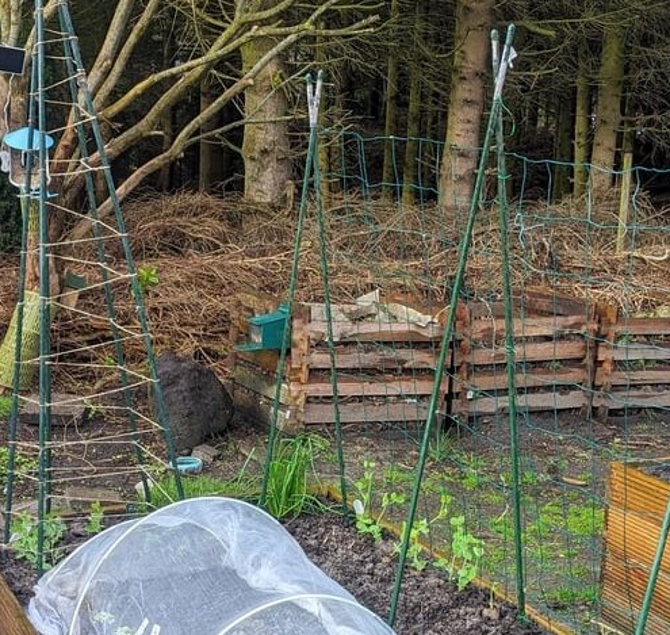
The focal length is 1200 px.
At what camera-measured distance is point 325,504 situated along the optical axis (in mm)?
5023

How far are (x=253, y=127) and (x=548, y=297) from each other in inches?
159

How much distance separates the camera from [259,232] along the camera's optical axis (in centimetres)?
1042

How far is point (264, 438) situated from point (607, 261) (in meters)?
3.22

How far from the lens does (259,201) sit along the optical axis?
11.2 meters

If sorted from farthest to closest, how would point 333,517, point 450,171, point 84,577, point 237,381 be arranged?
point 450,171
point 237,381
point 333,517
point 84,577

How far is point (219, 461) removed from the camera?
24.5ft

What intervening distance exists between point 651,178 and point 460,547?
1369cm

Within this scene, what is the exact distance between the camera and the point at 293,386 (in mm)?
7642

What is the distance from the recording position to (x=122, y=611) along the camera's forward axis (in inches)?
133

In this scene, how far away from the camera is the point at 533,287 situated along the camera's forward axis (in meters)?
9.00

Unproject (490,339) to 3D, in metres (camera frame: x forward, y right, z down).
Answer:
(7.88, 1.02, 0.14)

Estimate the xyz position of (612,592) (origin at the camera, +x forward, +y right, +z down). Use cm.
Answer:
(480, 114, 113)

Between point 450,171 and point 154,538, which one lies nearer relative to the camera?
point 154,538

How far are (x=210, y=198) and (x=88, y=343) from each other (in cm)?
266

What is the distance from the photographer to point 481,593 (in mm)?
4056

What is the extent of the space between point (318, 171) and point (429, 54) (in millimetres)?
8652

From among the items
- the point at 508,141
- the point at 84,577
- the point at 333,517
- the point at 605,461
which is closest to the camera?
the point at 84,577

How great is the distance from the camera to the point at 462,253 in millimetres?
3742

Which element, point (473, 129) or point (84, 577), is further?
point (473, 129)

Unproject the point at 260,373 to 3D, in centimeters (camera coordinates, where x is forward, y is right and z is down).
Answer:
(811, -49, 38)

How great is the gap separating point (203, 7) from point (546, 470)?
20.3 ft

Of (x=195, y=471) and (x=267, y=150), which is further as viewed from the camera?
(x=267, y=150)
